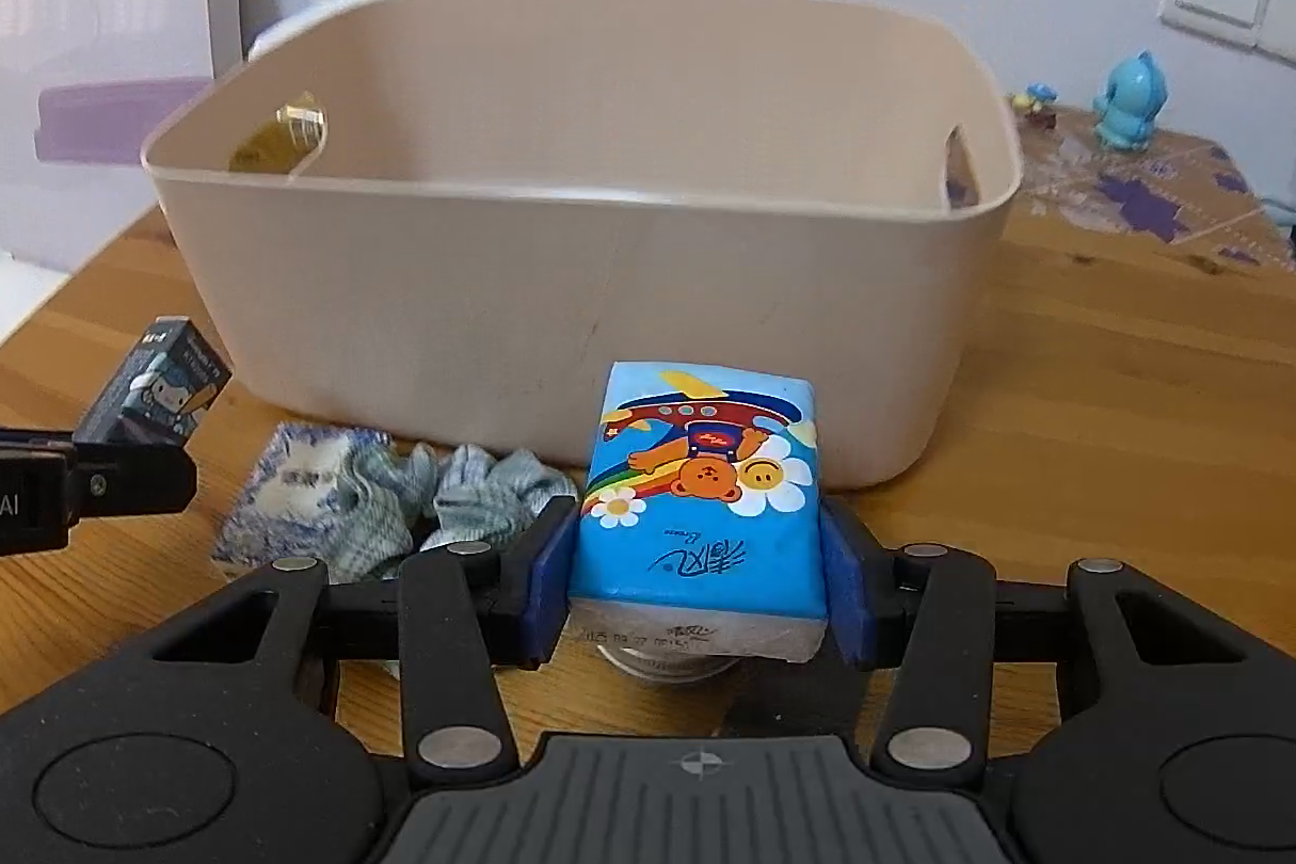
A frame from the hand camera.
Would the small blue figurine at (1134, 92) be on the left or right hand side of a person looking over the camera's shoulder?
Right.
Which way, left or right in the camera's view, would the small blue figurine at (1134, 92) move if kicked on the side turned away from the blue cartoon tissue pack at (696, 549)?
Left.
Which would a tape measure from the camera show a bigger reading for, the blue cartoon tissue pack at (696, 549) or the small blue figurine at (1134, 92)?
The small blue figurine.
